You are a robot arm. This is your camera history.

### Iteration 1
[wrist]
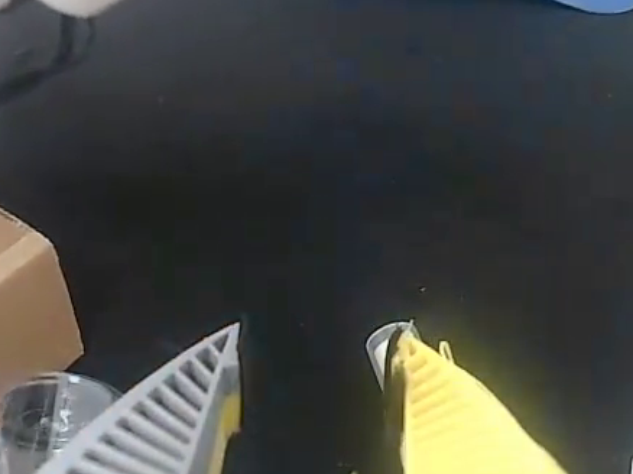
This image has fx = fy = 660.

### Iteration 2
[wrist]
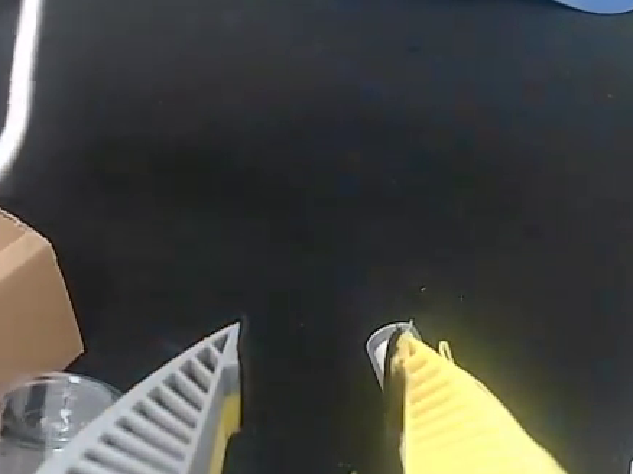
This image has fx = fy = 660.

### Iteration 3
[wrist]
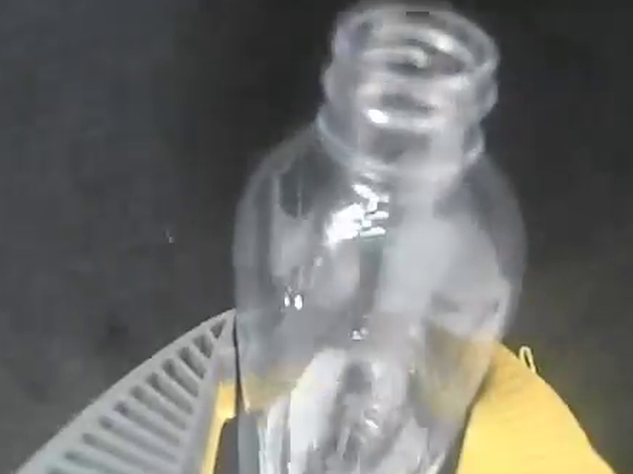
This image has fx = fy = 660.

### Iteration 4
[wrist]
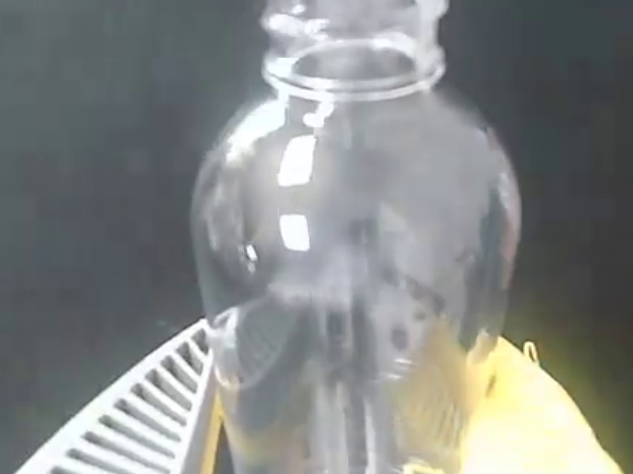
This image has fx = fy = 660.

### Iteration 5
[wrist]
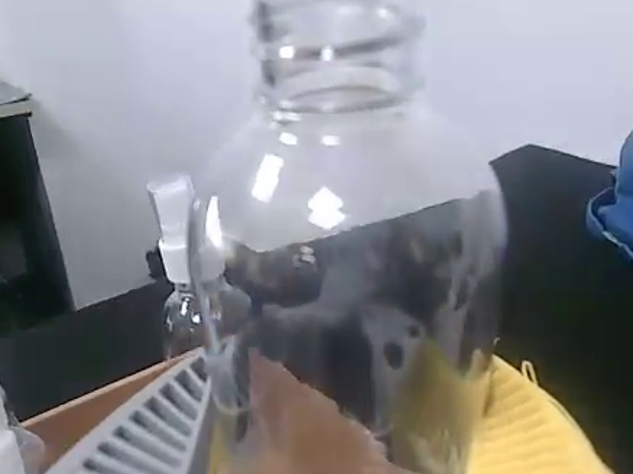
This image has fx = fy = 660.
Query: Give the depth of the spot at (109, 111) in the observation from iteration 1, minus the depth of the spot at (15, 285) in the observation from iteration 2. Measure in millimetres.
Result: 152
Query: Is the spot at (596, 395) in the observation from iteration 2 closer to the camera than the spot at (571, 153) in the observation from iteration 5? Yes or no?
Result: yes
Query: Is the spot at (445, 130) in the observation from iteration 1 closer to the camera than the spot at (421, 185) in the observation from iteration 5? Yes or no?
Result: no
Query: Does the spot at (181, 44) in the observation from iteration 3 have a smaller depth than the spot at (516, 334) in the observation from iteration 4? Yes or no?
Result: yes
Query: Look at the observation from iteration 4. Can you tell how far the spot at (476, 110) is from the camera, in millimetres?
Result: 308
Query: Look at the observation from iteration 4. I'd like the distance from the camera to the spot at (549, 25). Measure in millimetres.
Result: 313
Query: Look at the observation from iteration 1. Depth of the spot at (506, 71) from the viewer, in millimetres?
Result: 379
